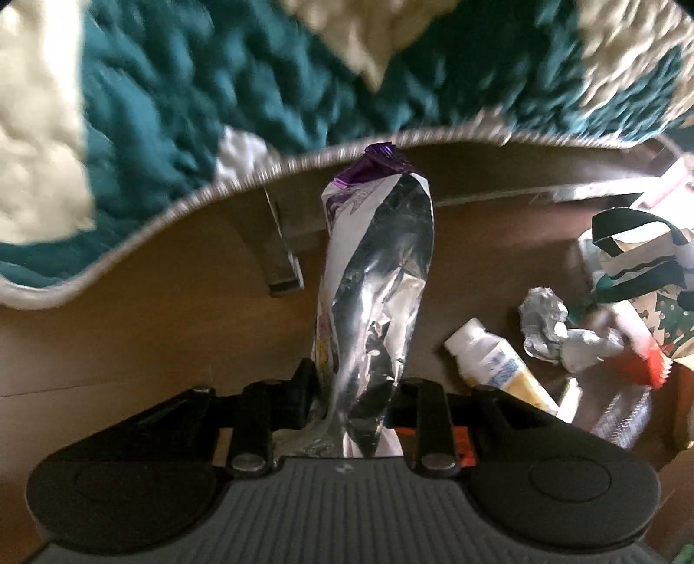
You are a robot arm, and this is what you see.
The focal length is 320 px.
camera to the surface at <528, 60> distance pls
[A] 72 millimetres
[B] 104 millimetres
B
Please report the distance between the lens and the surface at <302, 94>.
[A] 11 millimetres
[B] 52 millimetres
[C] 111 millimetres
[D] 24 millimetres
C
Could you estimate how far the surface at <371, 356> is from the camera?
[A] 97 millimetres
[B] 211 millimetres
A
What distance is the surface at <467, 376> from the camera at?
[A] 142 millimetres
[B] 296 millimetres
[C] 617 millimetres
B
How far does the camera sit from the surface at <191, 278>?
[A] 107 millimetres
[B] 193 millimetres
[C] 350 millimetres
C
What's the as-the-crow-flies distance from the surface at <467, 376> to the surface at <338, 74>?
[A] 497 millimetres
[B] 282 millimetres
B
Tell me the distance from the camera to the surface at <338, 74>.
[A] 179 millimetres
[B] 109 millimetres
B
Where along the depth axis is the surface at <360, 322>, counting from the camera?
[A] 96 millimetres
[B] 138 millimetres
[C] 198 millimetres
A
